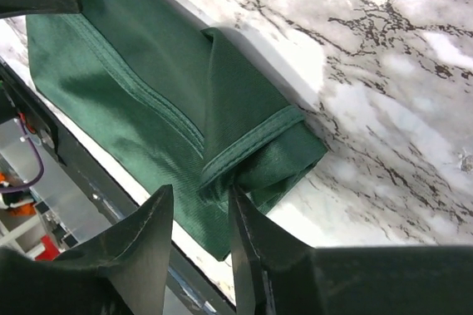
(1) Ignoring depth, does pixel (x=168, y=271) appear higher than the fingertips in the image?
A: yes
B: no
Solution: B
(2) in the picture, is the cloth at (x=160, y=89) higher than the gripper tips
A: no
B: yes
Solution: B
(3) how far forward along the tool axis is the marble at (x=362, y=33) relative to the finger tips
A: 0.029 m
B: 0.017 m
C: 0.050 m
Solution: B
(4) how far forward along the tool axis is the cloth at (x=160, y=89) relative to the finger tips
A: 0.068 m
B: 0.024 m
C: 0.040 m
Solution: A
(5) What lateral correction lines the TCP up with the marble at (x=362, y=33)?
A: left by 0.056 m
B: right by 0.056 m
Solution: B
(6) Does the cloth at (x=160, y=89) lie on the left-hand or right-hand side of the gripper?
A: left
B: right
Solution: A
